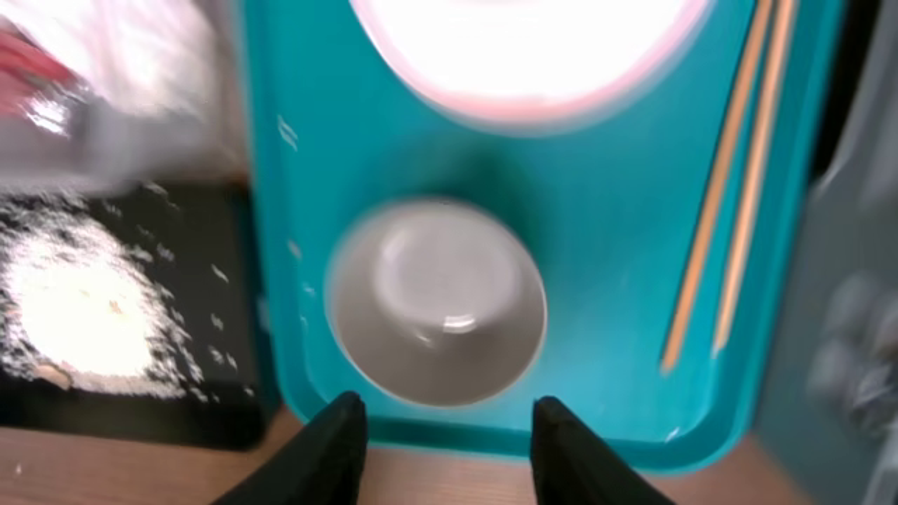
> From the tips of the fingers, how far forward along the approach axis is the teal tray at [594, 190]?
For the fingertips to be even with the teal tray at [594, 190], the arm must advance 18cm.
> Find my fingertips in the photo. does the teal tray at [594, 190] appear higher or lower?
In the photo, the teal tray at [594, 190] appears higher than the fingertips.
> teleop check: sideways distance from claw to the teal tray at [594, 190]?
For the fingers to line up with the teal tray at [594, 190], the hand should shift 8cm right.
